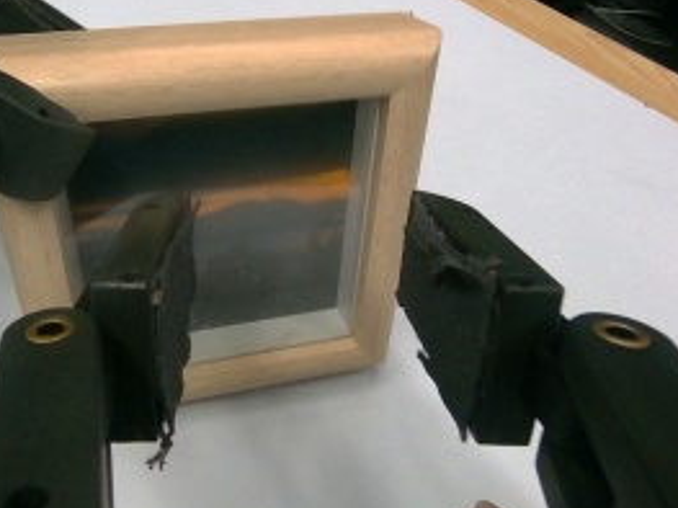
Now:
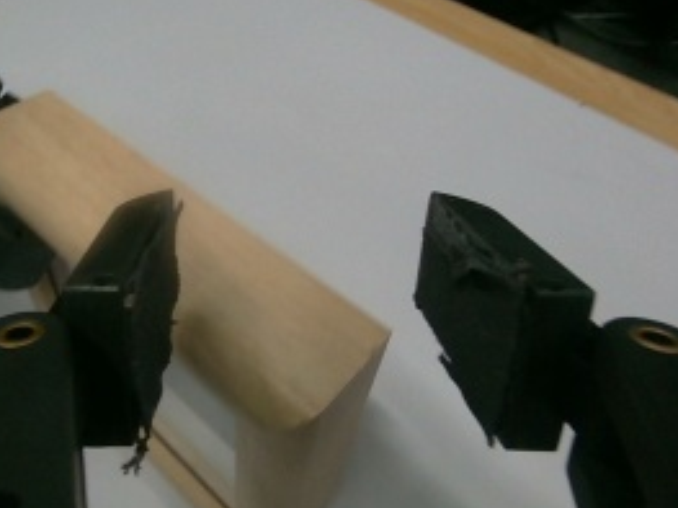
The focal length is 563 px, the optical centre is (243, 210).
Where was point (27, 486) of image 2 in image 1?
on the gripper
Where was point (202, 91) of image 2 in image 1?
hidden
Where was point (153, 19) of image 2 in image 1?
out of view
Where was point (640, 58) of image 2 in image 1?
[661, 58]
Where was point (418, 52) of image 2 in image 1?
[469, 34]
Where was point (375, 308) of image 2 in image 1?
hidden
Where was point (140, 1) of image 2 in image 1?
out of view
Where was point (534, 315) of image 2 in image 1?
on the gripper
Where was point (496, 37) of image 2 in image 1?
[548, 24]
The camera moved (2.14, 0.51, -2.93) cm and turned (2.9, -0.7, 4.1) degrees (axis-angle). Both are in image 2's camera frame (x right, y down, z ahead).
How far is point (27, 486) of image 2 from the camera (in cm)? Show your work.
Match in image 1: it moves with the camera, so can't triangulate
Estimated depth ≈ 4.7 cm
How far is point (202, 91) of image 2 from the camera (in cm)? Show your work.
Match in image 1: hidden, so can't triangulate
Estimated depth ≈ 37.7 cm
